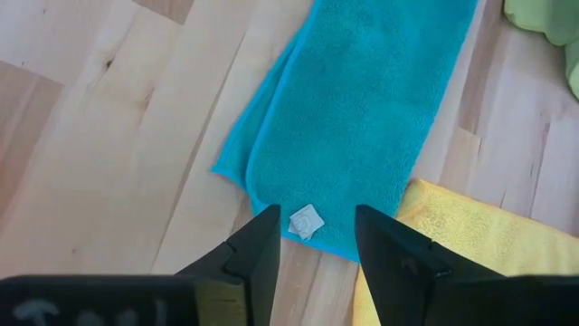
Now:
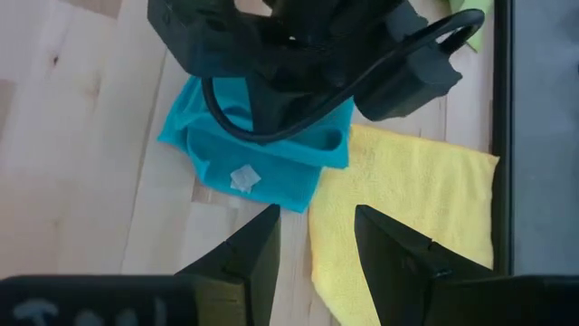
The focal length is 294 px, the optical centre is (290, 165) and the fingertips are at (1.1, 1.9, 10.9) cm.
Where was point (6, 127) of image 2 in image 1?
[43, 132]
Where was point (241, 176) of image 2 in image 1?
[301, 218]
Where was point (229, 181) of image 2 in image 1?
[287, 224]
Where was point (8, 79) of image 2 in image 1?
[54, 79]
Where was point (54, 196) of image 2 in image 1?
[80, 219]
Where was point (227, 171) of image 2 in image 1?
[287, 212]
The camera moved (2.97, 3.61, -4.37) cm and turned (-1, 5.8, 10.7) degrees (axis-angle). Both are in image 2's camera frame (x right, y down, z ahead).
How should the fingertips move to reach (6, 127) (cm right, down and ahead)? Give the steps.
Same point in image 1: (43, 132)
Lens distortion: small
With the camera's turn undone = (43, 132) rotated by (1, -5.8, -10.7) degrees = (-15, 177)
Parallax in y = 177 - 127 = 50 px
Pixels from centre = 177 - 165 = 12 px
Depth = (focal length * move down - pixels from centre * move ahead) / parallax = (294 * 3.61 - 12 * (-4.37)) / 50 = (1061.34 - (-52.44)) / 50 = 1113.78 / 50 = 22.3 cm
Right of the camera ~ -21.8 cm
Down from the camera ~ -2.9 cm
Offset = (right, down, depth) - fingertips = (-21.8, -2.9, 22.3) - (1.1, 1.9, 10.9) = (-22.9, -4.8, 11.4) cm
Between the fingers? no
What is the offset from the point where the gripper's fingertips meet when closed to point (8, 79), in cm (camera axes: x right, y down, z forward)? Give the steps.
Same point in image 1: (54, 79)
Lens distortion: small
With the camera's turn undone = (54, 79) rotated by (1, -5.8, -10.7) degrees = (-15, 118)
Parallax in y = 118 - 79 = 39 px
Pixels from centre = 118 - 165 = -47 px
Depth = (focal length * move down - pixels from centre * move ahead) / parallax = (294 * 3.61 - (-47) * (-4.37)) / 39 = (1061.34 - 205.39) / 39 = 855.95 / 39 = 21.9 cm
Right of the camera ~ -21.2 cm
Down from the camera ~ -6.5 cm
Offset = (right, down, depth) - fingertips = (-21.2, -6.5, 21.9) - (1.1, 1.9, 10.9) = (-22.3, -8.4, 11.0) cm
Between the fingers? no
